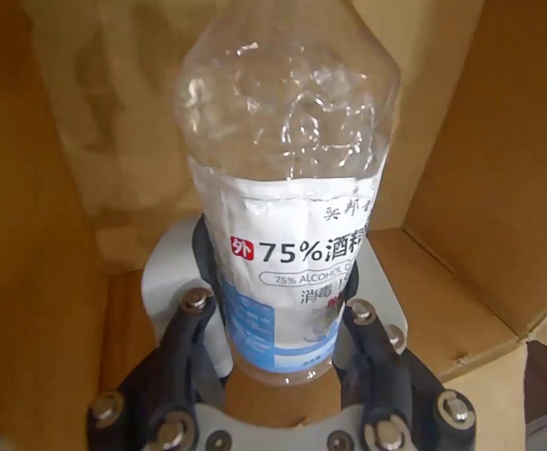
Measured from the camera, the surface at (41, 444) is 93 millimeters away.
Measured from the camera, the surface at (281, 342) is 107 millimeters away.
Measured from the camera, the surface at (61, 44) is 148 millimeters away.
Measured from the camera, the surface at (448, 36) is 210 millimeters away.
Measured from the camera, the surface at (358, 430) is 57 millimeters away.
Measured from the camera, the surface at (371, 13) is 186 millimeters away.
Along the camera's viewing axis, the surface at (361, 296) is 98 millimeters out.
